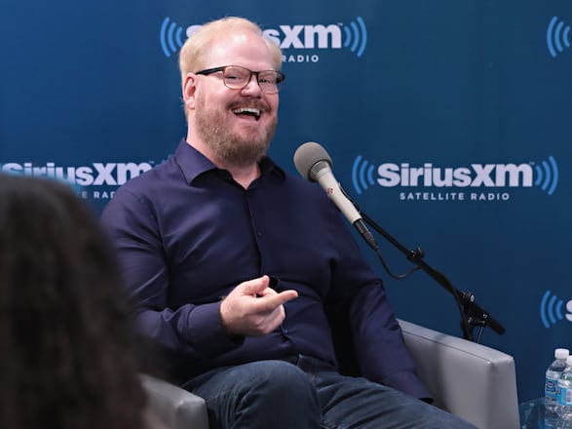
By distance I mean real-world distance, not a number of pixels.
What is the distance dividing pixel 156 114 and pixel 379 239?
967 millimetres

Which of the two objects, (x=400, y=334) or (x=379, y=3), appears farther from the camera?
(x=379, y=3)

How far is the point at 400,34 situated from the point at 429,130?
374mm

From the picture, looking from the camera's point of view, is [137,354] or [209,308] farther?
[209,308]

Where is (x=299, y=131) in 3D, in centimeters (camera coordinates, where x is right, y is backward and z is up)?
(5, -610, 32)

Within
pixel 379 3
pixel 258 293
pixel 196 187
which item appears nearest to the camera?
pixel 258 293

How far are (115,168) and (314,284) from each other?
1.52 meters

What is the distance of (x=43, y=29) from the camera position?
19.8 ft

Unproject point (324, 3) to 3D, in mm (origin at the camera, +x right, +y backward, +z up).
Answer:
(145, -6000, 784)

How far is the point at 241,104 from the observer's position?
16.2 feet

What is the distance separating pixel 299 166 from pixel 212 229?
451 millimetres

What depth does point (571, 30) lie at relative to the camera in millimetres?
5962

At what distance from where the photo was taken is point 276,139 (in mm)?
6125

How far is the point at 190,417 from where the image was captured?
359 centimetres

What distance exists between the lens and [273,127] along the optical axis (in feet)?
16.6

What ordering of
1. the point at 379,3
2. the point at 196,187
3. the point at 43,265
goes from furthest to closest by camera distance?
the point at 379,3 → the point at 196,187 → the point at 43,265

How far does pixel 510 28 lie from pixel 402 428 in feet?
7.90

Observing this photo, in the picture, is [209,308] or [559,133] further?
[559,133]

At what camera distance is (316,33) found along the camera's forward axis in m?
6.02

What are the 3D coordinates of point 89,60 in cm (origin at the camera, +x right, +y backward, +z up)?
(-74, -604, 57)

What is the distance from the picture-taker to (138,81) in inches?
239

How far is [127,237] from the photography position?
4.37 meters

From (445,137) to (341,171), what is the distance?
41cm
